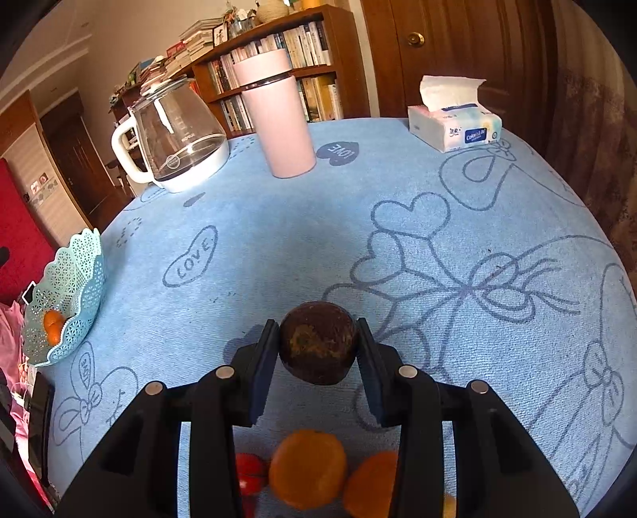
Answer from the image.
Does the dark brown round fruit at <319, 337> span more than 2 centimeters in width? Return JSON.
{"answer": true}
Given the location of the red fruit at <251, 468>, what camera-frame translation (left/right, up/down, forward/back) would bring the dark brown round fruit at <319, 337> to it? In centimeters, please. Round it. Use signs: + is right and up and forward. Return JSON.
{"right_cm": -3, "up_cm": -7, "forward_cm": -1}
